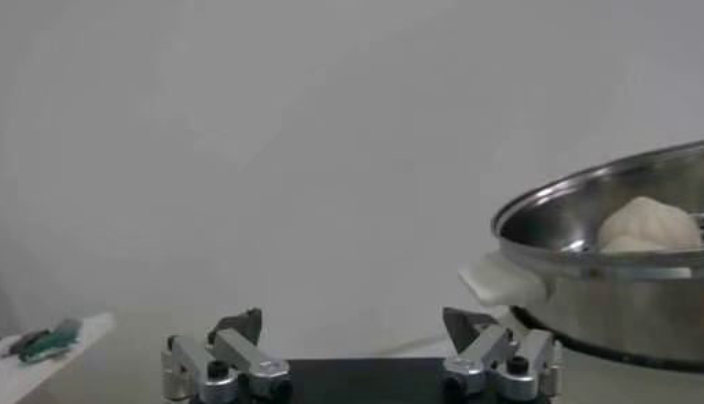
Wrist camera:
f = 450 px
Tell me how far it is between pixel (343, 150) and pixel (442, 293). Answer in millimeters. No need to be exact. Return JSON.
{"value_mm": 263}
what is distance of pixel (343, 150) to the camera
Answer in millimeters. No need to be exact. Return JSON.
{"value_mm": 657}
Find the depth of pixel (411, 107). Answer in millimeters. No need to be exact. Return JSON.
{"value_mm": 649}
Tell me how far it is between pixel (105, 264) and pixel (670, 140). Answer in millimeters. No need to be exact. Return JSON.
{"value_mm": 849}
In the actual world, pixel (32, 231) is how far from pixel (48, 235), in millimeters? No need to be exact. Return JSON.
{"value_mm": 27}
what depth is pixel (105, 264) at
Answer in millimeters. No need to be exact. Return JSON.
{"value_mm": 677}
